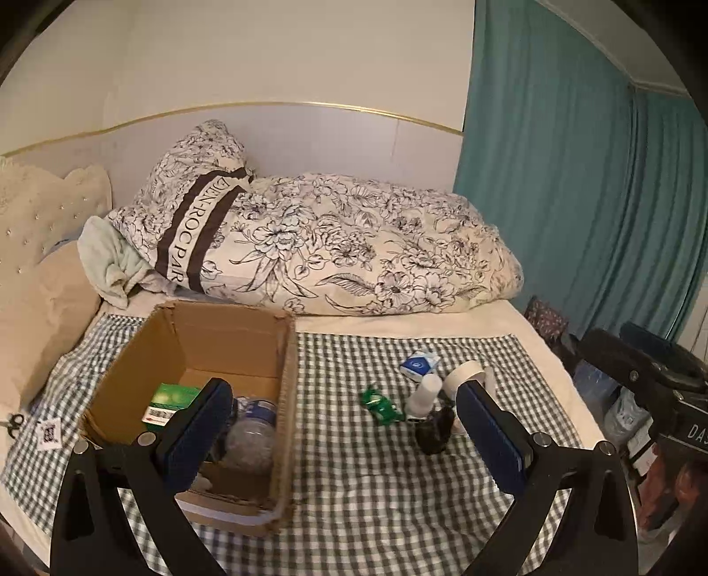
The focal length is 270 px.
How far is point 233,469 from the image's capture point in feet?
0.962

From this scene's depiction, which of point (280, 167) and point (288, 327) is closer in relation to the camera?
point (288, 327)

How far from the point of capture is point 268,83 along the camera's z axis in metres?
0.924

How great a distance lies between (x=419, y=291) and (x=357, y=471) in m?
0.449

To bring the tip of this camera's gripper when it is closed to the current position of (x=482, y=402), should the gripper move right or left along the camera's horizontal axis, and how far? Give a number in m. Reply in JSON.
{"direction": "right", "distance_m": 0.053}

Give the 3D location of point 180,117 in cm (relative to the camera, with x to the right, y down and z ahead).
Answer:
(-82.6, -94.9, 95.8)

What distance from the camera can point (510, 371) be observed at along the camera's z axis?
51.8cm

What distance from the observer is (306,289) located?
59.2 cm

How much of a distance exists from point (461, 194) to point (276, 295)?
1.169 meters

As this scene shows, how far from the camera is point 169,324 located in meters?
0.379

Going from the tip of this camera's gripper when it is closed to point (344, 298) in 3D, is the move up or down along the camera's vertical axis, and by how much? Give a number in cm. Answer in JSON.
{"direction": "up", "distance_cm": 4.8}

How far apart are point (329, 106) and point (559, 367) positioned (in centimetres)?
131.6

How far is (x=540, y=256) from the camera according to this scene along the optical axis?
4.786ft

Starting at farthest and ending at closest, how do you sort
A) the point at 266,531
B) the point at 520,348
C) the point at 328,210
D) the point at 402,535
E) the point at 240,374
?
the point at 328,210 → the point at 520,348 → the point at 240,374 → the point at 402,535 → the point at 266,531

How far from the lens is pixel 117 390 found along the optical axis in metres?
0.242

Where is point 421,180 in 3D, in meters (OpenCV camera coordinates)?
(0.379, -0.598, 1.189)

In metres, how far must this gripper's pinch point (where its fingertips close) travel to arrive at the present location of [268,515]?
0.166

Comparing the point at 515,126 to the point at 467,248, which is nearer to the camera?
the point at 467,248

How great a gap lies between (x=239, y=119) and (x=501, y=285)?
4.269 feet

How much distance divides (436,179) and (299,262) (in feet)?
3.158

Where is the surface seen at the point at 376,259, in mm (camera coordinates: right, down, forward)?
(79, -106, 646)

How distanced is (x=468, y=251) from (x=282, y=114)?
100.4cm

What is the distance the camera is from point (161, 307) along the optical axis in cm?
35.9

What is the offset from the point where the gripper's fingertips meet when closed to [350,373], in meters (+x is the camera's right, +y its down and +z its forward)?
(0.014, 0.094, 0.370)

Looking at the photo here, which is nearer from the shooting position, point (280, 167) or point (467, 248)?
point (467, 248)

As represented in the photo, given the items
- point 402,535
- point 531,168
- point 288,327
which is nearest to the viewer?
point 402,535

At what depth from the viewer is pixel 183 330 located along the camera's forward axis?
39.5cm
